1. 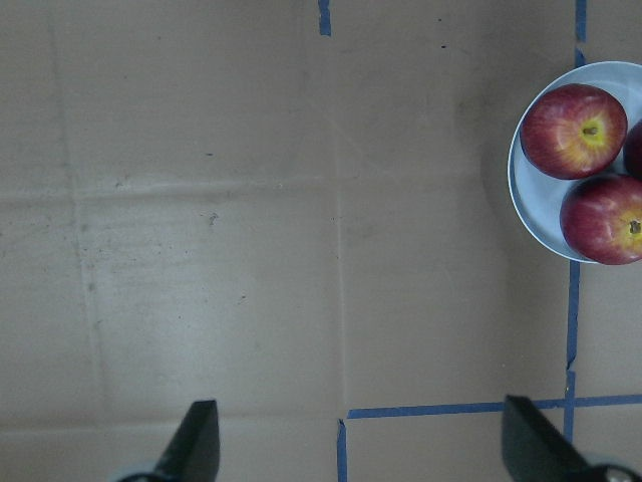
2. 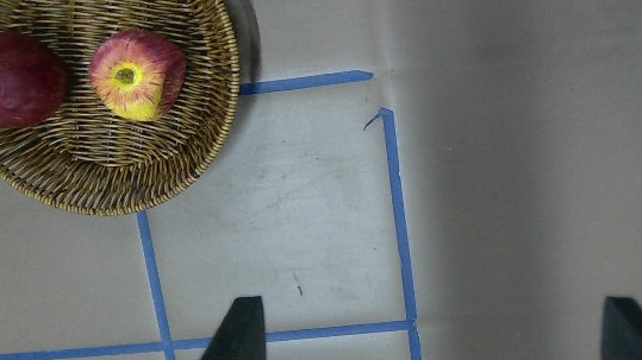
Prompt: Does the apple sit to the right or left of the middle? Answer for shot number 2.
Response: left

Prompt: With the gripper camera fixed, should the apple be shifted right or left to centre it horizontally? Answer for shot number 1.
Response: left

